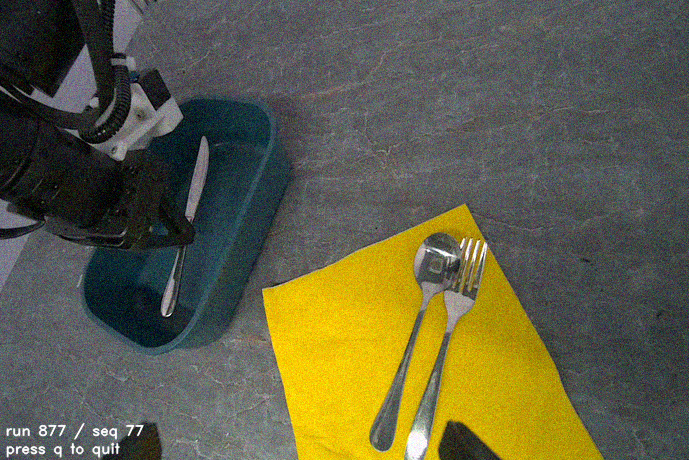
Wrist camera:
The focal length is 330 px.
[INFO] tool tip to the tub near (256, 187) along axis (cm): 22.0
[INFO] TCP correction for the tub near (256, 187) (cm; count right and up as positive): (-3.3, 0.4)
